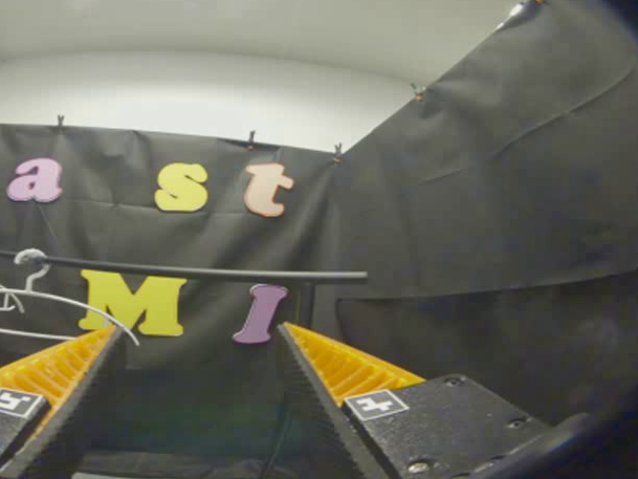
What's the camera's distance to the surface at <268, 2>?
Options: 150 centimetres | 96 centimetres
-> 150 centimetres
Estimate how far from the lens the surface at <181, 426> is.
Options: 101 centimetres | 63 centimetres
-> 101 centimetres
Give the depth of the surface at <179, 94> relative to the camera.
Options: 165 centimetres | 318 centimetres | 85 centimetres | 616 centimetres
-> 165 centimetres
